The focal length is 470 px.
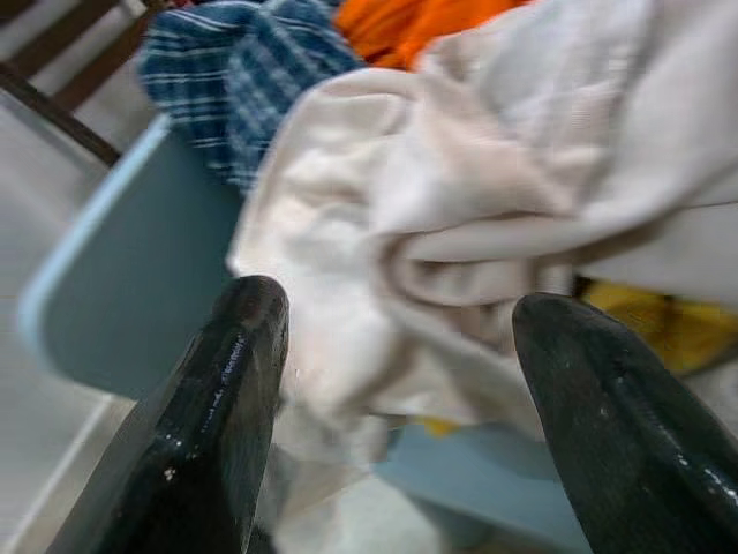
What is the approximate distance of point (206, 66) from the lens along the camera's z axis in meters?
0.274

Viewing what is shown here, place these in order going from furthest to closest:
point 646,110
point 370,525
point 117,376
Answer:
point 370,525 → point 117,376 → point 646,110

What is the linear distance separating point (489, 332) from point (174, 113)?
0.241 metres

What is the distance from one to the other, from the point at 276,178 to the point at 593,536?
0.190m

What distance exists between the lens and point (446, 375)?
0.556ft

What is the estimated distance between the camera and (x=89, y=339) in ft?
0.831

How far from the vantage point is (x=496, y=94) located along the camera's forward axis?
140mm

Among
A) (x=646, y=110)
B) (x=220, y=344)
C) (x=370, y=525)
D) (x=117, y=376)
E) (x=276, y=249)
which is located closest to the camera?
(x=220, y=344)

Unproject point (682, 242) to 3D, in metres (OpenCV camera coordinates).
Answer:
(0.089, -0.011, 0.130)

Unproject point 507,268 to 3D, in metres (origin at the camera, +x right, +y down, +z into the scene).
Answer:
(0.042, -0.004, 0.139)

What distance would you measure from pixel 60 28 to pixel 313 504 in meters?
0.977

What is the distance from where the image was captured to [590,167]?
0.409 feet

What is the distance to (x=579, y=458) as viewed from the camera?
7.6cm

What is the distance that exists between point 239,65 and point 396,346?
177mm

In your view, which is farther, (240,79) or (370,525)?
(370,525)

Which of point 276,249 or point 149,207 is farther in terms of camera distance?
point 149,207

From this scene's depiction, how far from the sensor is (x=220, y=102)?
0.281 meters

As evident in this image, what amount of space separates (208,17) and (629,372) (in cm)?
28.6

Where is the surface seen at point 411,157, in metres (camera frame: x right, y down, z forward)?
(0.012, -0.037, 0.138)

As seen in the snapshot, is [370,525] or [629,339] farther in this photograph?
[370,525]

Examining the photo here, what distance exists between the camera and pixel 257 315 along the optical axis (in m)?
0.082

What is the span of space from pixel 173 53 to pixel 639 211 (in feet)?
0.896

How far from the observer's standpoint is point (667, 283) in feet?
0.445
